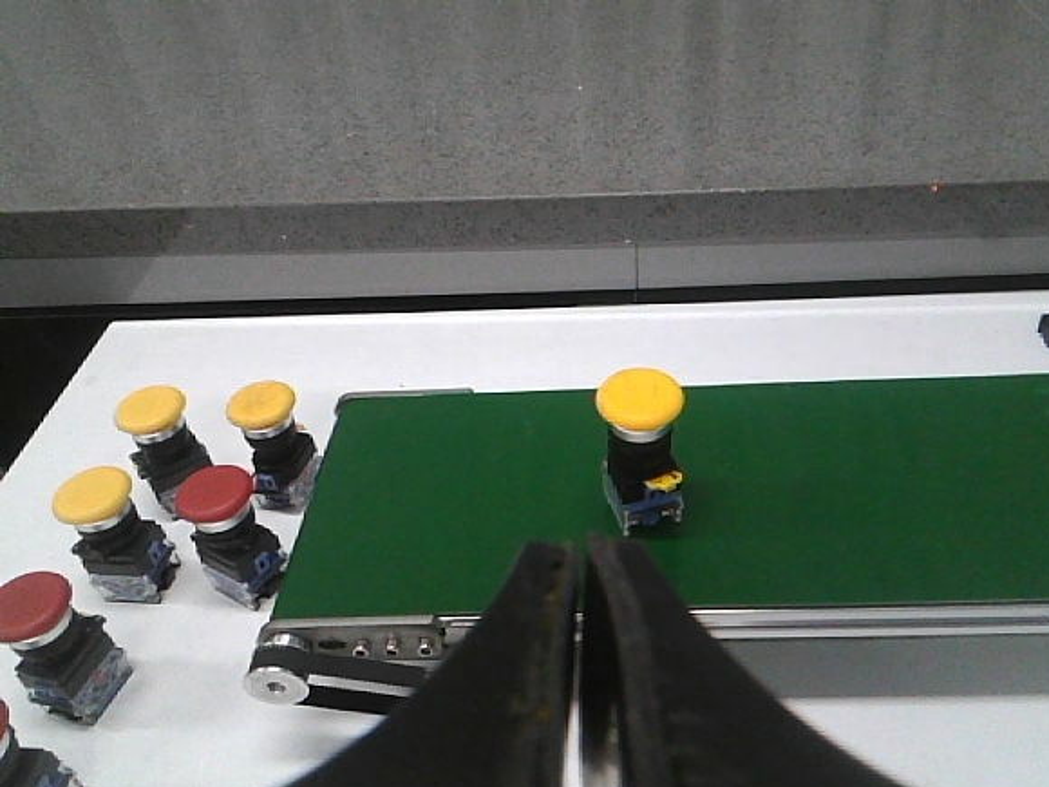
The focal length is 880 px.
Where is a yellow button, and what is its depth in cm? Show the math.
Position in the image: (641, 398)
Endpoints: (597, 399), (682, 399)
Apparent size = 682 - 597 = 85 px
Actual size ≈ 3.8 cm
Distance = focal length * actual size / apparent size = 880 * 3.8 / 85 = 39.3 cm
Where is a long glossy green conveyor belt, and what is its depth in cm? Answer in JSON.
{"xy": [881, 493], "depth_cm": 43.3}
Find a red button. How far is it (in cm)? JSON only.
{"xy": [33, 601], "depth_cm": 40.2}
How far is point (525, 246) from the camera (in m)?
0.654
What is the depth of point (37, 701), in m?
0.430
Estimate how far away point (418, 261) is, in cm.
66.6
